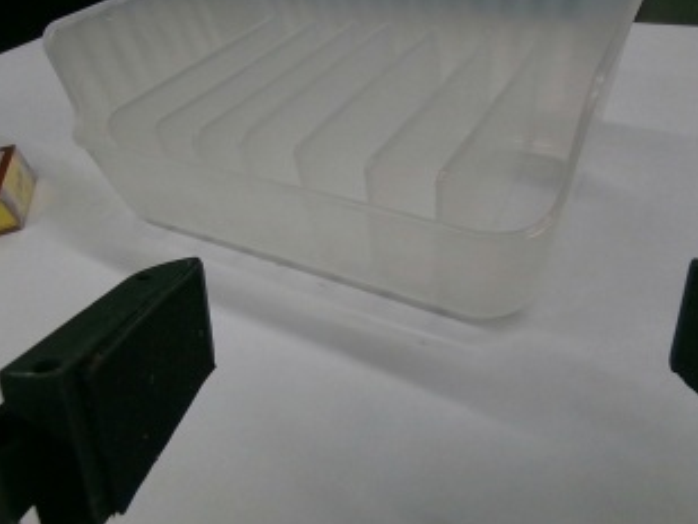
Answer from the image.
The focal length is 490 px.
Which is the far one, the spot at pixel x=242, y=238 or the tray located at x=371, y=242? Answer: The spot at pixel x=242, y=238
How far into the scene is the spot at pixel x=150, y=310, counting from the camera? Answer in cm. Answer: 7.5 cm
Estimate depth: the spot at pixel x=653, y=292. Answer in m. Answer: 0.183 m
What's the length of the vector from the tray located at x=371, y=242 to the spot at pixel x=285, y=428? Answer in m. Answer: 0.070 m
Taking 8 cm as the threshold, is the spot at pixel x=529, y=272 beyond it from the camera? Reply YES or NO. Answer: YES
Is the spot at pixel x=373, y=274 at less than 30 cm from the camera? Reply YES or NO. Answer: YES
